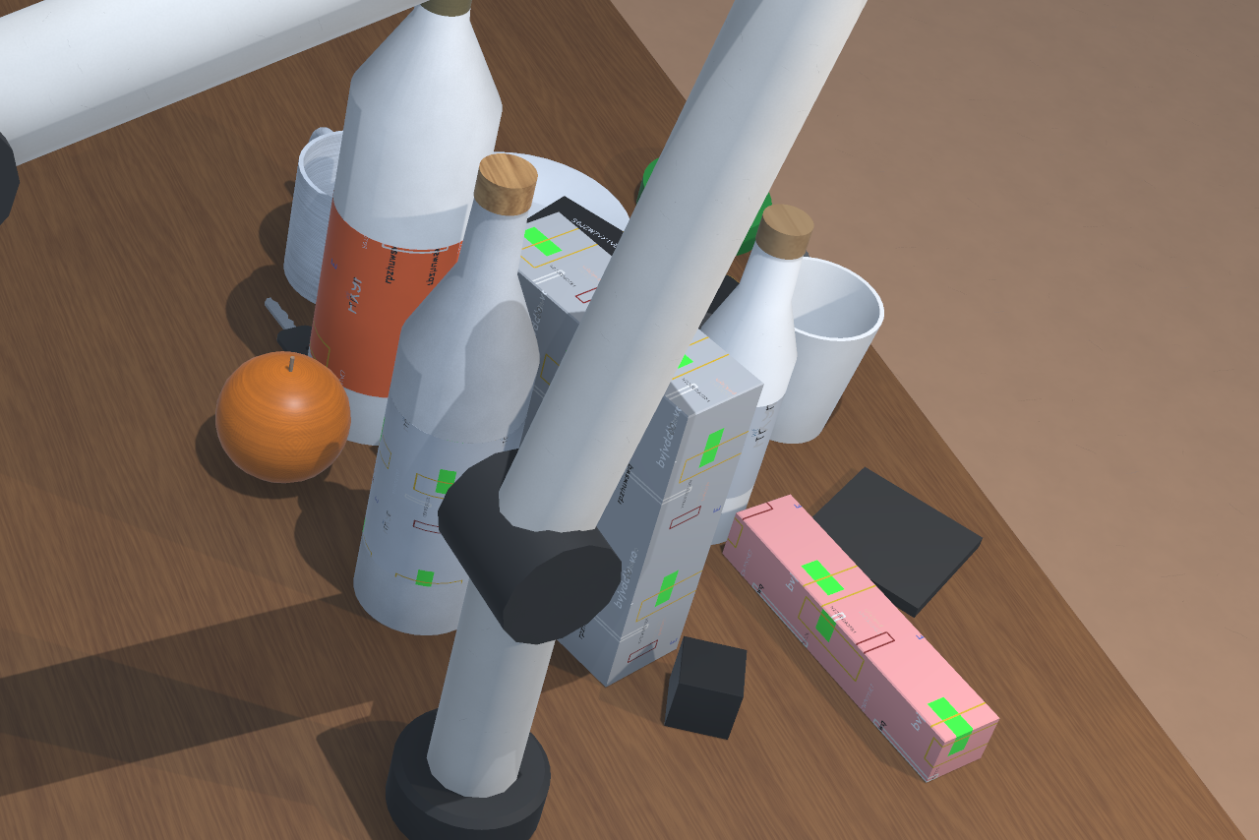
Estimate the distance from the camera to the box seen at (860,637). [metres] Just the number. 1.31
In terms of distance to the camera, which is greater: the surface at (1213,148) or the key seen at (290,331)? surface at (1213,148)
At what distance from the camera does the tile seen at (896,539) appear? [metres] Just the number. 1.43
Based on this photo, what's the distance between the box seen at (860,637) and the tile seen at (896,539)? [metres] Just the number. 0.13
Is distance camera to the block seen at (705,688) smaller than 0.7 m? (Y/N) N
